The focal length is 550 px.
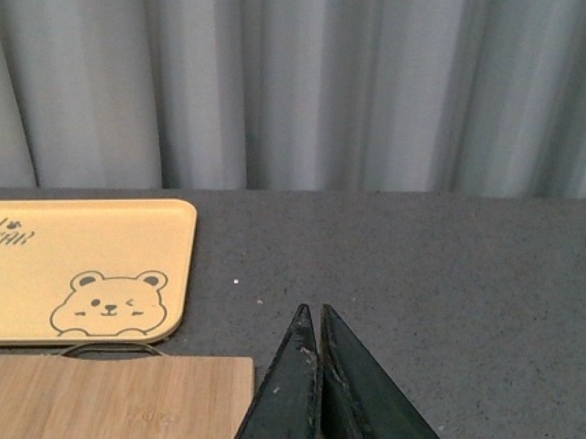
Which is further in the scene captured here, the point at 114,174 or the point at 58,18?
the point at 114,174

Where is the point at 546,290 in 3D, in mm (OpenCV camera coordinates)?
(251, 70, 561)

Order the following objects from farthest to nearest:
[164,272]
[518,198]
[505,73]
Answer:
[518,198] > [505,73] > [164,272]

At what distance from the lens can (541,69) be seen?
636mm

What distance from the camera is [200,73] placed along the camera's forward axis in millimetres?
628

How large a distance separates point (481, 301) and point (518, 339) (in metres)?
0.053

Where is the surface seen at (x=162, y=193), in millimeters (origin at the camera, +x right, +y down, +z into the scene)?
(-170, -34, 699)

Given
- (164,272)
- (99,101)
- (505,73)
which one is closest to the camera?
(164,272)

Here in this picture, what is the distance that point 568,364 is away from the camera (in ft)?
1.568

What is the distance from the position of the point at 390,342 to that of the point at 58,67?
0.472 metres

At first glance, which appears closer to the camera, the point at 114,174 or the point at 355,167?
the point at 114,174

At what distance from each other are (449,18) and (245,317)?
39.4 centimetres

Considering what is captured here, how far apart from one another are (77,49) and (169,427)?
42.3 centimetres

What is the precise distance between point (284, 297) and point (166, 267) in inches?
5.07

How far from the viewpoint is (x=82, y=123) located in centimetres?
64.5

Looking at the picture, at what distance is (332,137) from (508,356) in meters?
0.335

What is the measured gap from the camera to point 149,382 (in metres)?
0.422

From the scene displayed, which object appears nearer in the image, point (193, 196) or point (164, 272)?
point (164, 272)

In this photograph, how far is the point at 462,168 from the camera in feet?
2.449

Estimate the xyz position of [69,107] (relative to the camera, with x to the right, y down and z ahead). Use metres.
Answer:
(-0.271, -0.136, 0.636)

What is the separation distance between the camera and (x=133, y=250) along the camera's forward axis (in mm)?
586

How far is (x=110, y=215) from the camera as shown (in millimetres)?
646

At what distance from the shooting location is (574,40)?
0.627m
